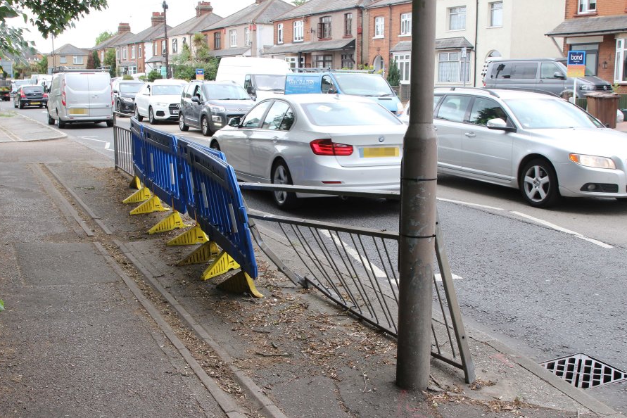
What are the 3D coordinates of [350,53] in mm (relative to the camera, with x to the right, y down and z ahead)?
(3136, -13114, 57980)

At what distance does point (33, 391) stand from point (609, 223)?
24.1 feet

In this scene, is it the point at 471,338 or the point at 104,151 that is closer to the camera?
the point at 471,338

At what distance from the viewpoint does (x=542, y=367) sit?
450 centimetres

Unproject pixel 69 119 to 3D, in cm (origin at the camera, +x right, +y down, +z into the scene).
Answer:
(-908, -331, 2552)

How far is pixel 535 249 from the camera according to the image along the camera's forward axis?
759 centimetres

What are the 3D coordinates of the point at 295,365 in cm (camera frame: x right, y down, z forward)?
(-12, 102, 451)

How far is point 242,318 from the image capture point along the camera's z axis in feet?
17.6

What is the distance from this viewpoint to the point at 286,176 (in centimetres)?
965

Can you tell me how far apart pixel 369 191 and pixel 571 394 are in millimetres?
1784

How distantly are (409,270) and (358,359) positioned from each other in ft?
2.83

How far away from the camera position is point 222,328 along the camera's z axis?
204 inches

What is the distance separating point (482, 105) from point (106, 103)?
18.0 meters

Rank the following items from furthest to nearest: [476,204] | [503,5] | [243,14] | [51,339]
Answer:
[243,14] > [503,5] > [476,204] > [51,339]

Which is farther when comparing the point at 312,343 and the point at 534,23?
the point at 534,23

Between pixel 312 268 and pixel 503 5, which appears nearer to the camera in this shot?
pixel 312 268

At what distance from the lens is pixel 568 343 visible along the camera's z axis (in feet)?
16.5

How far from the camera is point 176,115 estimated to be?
2881 cm

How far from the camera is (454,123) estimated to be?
38.3 ft

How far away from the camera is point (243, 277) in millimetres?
5799

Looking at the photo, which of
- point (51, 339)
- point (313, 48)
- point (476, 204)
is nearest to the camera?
point (51, 339)

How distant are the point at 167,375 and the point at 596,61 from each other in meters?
36.7

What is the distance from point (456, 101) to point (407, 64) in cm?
4070
